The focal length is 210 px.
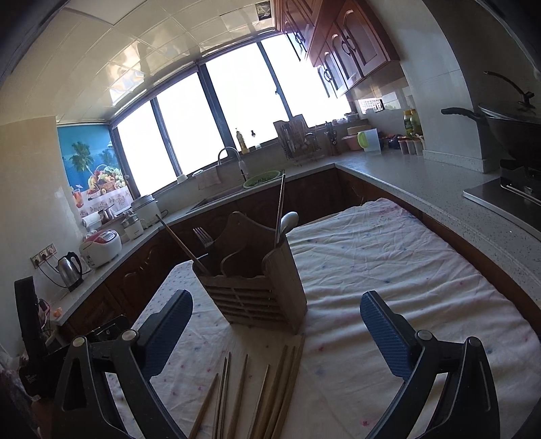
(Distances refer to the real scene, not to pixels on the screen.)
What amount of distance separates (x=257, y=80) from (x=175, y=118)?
937 millimetres

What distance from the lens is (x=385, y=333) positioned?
0.076 m

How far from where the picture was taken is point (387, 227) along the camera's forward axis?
0.446m

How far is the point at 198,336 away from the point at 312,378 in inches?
9.12

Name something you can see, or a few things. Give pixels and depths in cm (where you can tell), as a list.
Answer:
- spoon (287, 220): 27.5 cm
- kettle (70, 270)
- fork (202, 236): 34.4 cm

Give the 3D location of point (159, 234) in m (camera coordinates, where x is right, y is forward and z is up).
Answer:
(-0.911, 1.471, -0.018)

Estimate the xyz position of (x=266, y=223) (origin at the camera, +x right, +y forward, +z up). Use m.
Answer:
(-0.059, 1.429, 0.056)

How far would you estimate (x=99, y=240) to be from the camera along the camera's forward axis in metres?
0.963

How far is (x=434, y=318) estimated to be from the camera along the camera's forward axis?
0.198 metres

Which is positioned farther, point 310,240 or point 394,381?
point 310,240

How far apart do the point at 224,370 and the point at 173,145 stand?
225.8 cm

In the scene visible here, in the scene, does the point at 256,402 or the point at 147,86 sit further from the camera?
the point at 147,86

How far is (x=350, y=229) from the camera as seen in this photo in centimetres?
51.1

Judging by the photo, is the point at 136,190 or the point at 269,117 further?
the point at 136,190

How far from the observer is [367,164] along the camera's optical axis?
90.6cm

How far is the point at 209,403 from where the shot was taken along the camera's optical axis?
199 mm

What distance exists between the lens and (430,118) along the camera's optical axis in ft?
1.774

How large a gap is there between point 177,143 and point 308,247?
2.046 metres
